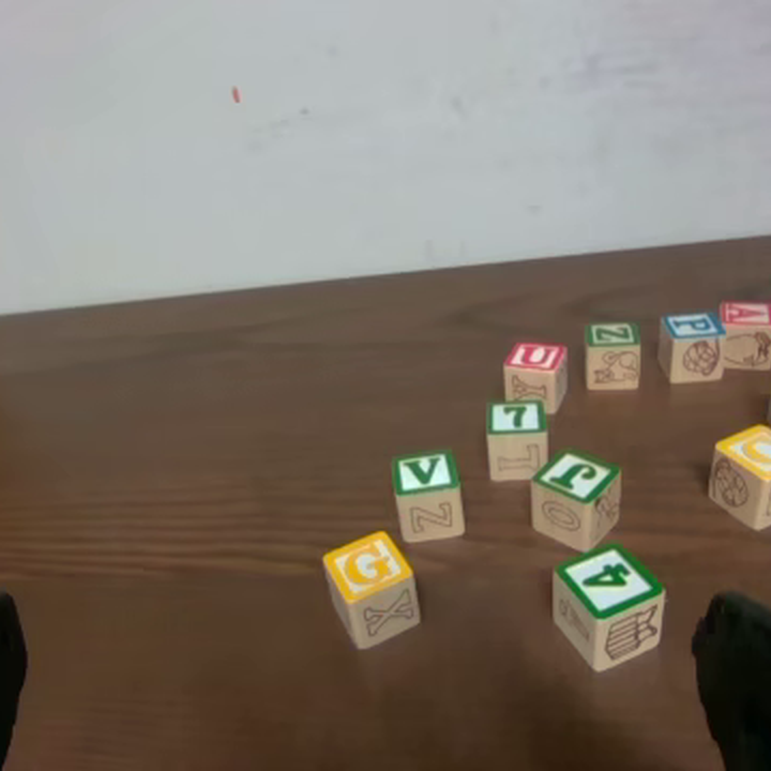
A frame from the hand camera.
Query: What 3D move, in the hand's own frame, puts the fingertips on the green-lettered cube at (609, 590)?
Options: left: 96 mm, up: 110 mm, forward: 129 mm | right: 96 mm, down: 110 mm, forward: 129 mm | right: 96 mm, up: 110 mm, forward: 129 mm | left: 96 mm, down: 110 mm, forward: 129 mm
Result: right: 96 mm, down: 110 mm, forward: 129 mm
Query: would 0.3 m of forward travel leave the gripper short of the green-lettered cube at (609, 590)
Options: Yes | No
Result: No
